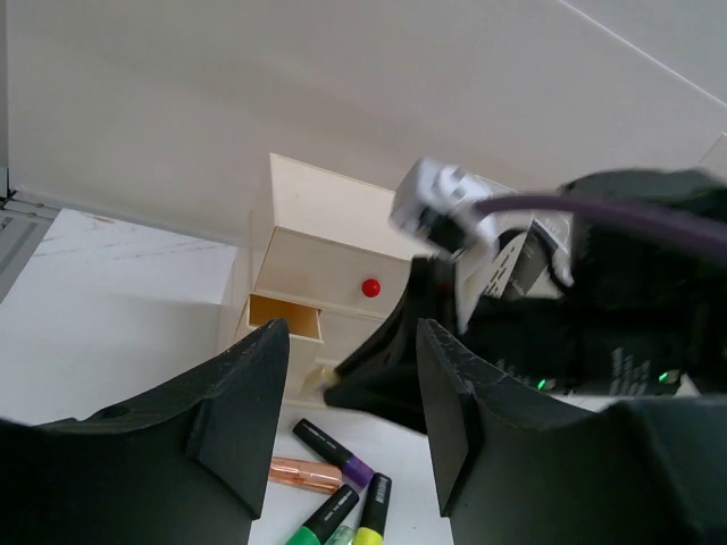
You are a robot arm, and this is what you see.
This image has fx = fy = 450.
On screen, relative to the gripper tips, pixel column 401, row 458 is lower.
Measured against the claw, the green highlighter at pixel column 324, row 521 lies left.
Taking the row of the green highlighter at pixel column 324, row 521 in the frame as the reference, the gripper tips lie above it.
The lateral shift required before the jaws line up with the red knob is 12 millimetres right.
